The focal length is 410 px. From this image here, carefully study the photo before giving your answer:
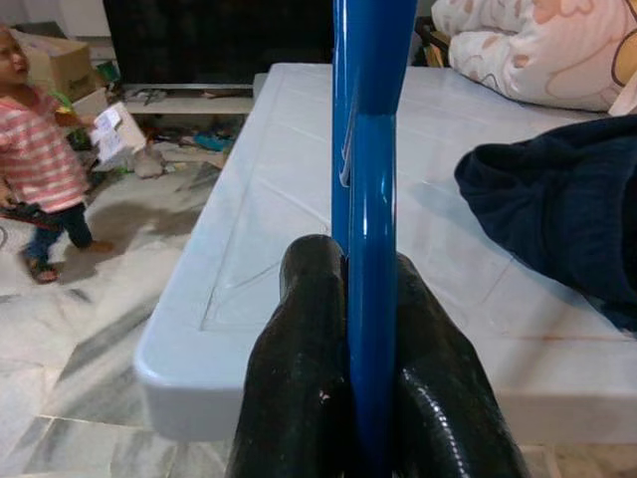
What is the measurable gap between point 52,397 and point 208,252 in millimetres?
956

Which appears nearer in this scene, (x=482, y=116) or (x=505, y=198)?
(x=505, y=198)

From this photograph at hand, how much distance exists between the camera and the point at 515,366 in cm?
19.3

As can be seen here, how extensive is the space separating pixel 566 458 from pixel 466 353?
1022mm

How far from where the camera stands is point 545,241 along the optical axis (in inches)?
9.43

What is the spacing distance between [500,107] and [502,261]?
417mm

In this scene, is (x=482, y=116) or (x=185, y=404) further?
(x=482, y=116)

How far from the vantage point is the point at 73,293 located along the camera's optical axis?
1213 mm

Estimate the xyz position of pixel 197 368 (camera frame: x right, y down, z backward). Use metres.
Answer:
(-0.055, 0.057, -0.177)

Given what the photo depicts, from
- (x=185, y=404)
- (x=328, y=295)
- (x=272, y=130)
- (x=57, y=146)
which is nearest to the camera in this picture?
(x=328, y=295)

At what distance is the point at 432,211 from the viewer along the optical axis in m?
0.32

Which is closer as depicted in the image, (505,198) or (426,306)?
(426,306)

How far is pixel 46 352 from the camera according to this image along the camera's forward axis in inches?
41.01

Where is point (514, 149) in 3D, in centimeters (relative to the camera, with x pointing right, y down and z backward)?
(12.5, -5.7, -26.4)

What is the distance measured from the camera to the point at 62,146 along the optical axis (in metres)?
1.14

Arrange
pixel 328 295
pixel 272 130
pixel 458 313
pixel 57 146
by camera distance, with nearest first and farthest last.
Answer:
pixel 328 295
pixel 458 313
pixel 272 130
pixel 57 146

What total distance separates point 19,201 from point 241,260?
121.8 cm

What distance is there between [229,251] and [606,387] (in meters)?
0.21

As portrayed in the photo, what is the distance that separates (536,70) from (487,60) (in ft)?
0.40

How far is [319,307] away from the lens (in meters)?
0.07

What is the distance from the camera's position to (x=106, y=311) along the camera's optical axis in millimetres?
1159

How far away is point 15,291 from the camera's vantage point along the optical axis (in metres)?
1.22

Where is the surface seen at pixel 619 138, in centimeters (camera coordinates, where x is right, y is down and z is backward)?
(18.2, -6.1, -24.8)
